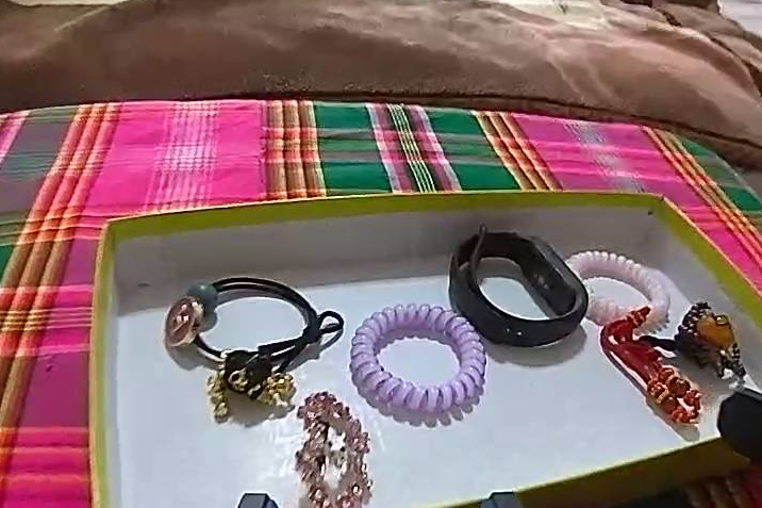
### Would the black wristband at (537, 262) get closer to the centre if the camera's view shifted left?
no

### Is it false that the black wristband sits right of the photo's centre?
no

